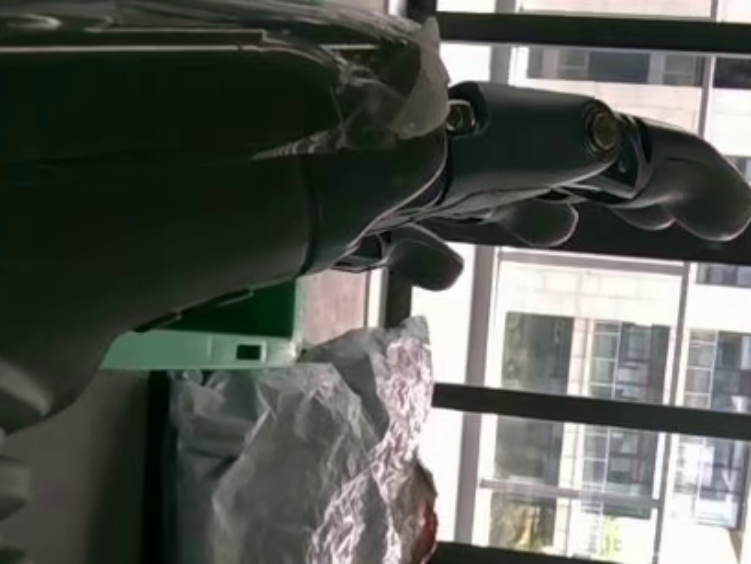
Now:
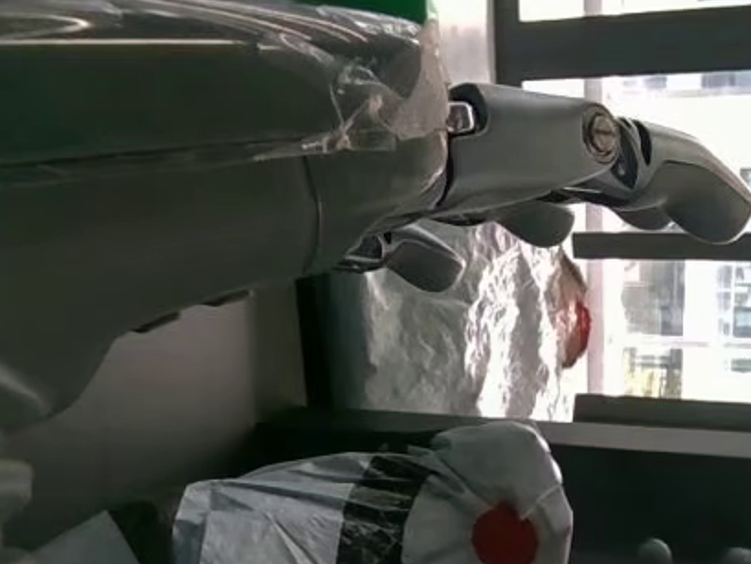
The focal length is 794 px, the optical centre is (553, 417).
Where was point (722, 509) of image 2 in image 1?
out of view
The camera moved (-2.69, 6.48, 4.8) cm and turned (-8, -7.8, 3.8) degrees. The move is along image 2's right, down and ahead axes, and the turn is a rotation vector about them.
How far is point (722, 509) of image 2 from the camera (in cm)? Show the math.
Same point in image 1: out of view, so can't triangulate
Depth ≈ 28.8 cm
